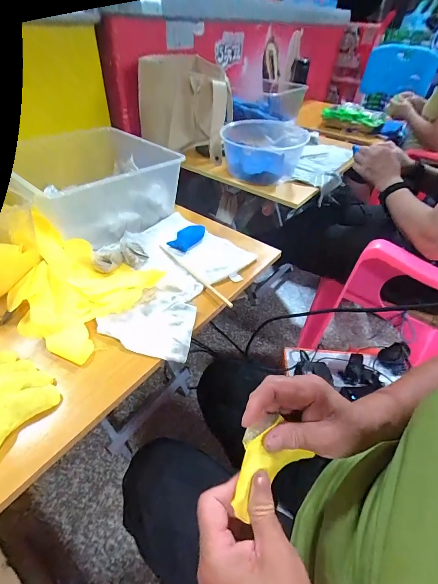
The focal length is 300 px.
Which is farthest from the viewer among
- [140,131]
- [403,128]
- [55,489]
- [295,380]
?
[403,128]

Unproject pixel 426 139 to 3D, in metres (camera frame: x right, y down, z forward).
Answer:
(0.846, -0.621, 1.215)

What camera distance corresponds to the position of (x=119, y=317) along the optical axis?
18.61 inches

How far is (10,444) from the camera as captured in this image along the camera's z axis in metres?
0.334

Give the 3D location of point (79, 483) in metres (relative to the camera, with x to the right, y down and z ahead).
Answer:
(-0.347, 0.475, 0.741)

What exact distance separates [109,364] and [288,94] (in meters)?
1.193

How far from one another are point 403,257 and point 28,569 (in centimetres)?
102.0

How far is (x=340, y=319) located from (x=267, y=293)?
0.301m

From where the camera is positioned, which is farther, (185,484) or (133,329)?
(185,484)

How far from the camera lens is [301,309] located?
4.049 ft

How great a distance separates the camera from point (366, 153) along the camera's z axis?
76.4 cm

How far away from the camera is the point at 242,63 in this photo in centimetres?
120.2

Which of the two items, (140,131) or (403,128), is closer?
(140,131)

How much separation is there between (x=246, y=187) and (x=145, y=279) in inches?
15.85

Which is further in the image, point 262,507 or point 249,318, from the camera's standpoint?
point 249,318

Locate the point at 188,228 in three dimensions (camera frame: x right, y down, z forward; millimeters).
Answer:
(-66, -139, 653)

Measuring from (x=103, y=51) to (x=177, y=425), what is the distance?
1.042 metres

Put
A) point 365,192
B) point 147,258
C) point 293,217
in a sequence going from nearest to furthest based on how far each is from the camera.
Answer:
point 147,258 → point 365,192 → point 293,217

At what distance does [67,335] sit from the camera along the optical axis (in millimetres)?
436

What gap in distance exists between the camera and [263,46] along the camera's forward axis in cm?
123.5

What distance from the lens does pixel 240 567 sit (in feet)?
0.645

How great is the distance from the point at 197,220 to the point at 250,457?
54.8cm

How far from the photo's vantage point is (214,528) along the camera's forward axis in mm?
215
